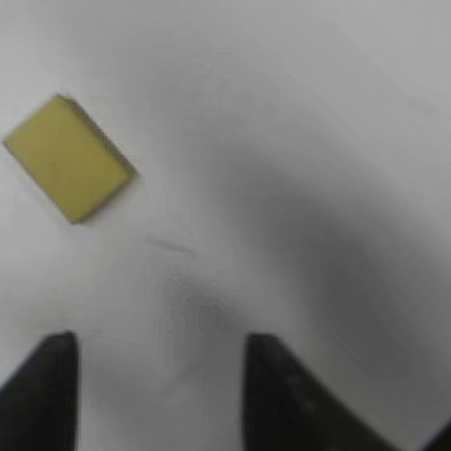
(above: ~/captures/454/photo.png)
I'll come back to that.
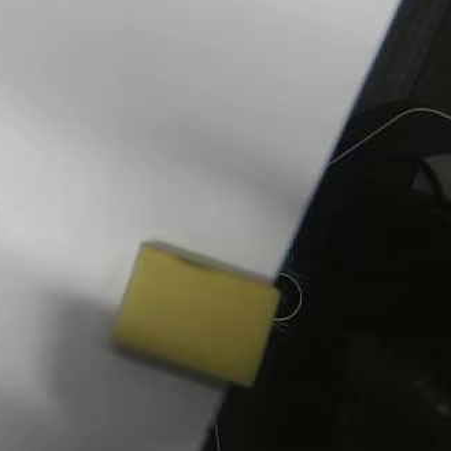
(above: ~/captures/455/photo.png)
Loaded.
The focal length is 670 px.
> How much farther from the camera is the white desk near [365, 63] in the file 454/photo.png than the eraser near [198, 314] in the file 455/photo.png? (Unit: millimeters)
54
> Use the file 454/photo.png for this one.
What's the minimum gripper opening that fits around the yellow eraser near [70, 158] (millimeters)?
32
